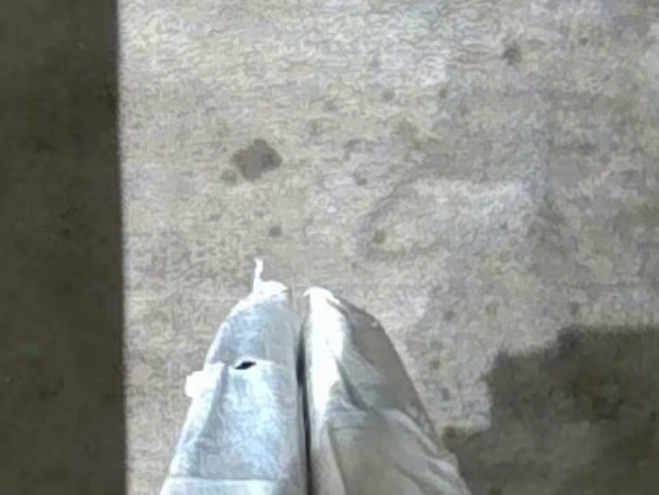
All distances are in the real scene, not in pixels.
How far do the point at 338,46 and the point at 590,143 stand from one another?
0.452ft

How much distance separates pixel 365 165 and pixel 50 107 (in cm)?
16.4

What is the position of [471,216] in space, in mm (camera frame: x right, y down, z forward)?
(71, -14, 542)

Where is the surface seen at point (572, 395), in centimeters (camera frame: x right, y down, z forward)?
(12.7, 8.0, 55.1)

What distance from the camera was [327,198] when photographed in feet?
1.756

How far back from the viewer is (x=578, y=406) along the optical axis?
1.809ft

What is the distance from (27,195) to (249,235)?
0.118m

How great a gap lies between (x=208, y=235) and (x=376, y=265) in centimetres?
8.9

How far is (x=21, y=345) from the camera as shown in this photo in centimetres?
52.0

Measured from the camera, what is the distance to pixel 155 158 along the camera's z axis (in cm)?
52.6

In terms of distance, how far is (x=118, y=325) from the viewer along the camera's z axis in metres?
0.526

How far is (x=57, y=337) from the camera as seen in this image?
522mm

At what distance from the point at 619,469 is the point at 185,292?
250 mm

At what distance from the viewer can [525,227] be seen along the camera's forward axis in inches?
21.47

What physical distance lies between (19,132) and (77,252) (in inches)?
2.69

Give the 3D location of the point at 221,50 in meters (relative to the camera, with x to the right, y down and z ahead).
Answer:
(-0.057, -0.098, 0.528)

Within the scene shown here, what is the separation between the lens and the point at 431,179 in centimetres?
54.0

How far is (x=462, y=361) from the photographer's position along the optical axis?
54.5cm
